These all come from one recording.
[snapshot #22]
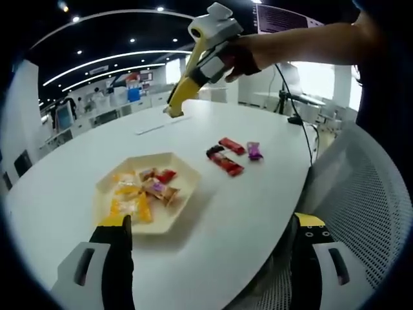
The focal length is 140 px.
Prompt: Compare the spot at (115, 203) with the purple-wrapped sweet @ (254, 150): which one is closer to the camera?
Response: The spot at (115, 203)

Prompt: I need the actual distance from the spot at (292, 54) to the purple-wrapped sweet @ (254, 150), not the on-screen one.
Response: 25 cm

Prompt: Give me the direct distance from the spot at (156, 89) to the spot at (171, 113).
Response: 464 cm

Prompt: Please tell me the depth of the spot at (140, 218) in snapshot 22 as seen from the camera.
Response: 17 cm

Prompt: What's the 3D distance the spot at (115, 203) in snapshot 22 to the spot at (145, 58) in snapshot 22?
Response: 693 cm

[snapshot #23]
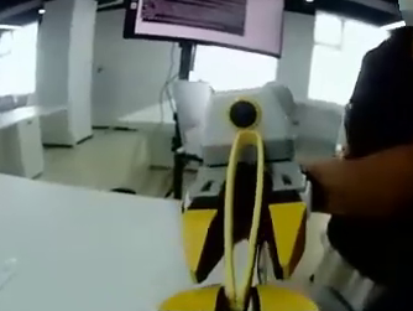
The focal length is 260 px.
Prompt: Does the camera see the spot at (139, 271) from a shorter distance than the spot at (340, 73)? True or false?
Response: True

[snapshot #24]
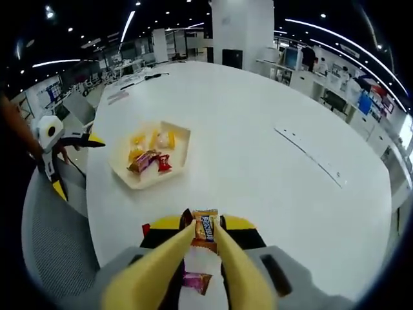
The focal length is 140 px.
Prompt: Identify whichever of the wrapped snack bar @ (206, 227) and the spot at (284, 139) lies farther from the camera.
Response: The spot at (284, 139)

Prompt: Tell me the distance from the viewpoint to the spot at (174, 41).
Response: 453 cm

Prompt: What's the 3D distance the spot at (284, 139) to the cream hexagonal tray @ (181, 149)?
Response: 30 cm

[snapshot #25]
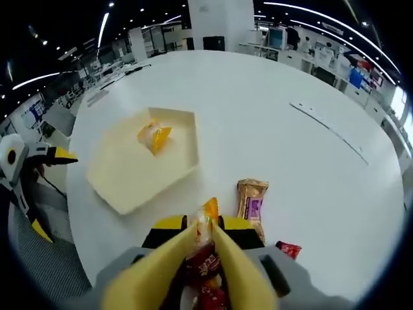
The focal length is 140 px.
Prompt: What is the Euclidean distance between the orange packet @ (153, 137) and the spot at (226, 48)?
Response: 280 cm

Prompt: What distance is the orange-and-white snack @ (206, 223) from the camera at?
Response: 12 cm

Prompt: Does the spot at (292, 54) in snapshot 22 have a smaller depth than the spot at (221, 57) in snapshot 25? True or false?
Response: True

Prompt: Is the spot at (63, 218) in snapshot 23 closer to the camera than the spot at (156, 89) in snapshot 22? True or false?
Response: True

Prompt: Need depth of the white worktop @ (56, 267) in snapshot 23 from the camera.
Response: 51 cm

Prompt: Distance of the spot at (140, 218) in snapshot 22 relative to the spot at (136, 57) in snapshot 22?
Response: 668 cm

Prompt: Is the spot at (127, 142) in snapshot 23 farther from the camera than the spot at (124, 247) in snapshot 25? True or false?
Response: True

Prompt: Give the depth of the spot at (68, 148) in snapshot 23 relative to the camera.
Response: 391 cm

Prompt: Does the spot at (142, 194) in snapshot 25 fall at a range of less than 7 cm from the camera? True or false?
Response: False

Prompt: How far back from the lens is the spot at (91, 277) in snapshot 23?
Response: 50 cm

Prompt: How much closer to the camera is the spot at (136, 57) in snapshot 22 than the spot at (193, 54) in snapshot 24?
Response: 84 cm

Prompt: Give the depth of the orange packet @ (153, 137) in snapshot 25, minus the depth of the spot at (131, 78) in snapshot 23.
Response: -434 cm

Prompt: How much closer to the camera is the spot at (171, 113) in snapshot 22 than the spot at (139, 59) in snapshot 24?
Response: 376 cm

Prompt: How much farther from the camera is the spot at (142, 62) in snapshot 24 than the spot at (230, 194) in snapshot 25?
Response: 395 cm

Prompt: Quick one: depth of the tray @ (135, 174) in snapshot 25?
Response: 20 cm

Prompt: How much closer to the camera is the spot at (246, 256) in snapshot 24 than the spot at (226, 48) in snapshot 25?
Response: 197 cm

